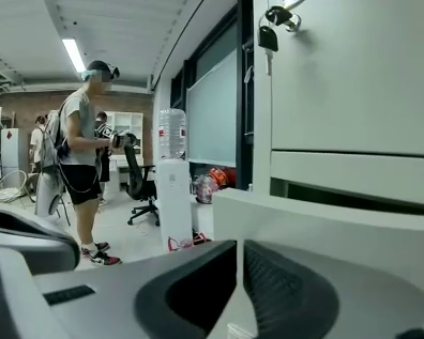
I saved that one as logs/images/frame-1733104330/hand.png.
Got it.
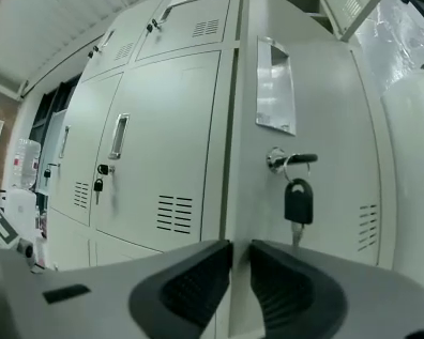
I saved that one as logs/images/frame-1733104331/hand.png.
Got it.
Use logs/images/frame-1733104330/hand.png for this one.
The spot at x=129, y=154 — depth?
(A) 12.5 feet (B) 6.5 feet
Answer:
B
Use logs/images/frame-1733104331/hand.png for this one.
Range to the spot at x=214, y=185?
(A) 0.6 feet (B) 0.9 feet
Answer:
B
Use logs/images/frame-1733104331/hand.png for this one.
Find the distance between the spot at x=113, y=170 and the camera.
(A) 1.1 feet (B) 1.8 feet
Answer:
A
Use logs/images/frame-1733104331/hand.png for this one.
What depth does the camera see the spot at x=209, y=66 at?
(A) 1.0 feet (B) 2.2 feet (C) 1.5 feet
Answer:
A
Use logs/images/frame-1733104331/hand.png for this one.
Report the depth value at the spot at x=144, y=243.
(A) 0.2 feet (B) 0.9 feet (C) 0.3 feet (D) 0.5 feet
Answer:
B
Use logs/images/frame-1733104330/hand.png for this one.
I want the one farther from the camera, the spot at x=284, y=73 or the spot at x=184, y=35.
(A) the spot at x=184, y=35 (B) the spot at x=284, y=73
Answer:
A
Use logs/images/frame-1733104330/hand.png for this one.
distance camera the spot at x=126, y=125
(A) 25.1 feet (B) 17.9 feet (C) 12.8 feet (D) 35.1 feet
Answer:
C
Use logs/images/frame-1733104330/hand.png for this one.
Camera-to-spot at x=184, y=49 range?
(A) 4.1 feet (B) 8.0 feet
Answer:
B
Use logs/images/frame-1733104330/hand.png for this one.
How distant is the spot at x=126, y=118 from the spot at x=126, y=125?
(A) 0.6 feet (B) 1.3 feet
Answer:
A
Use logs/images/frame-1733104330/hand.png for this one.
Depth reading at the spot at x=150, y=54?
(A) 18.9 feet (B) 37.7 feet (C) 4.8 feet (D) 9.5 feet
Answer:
D
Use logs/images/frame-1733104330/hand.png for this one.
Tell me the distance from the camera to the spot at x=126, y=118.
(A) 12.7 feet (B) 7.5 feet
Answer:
A
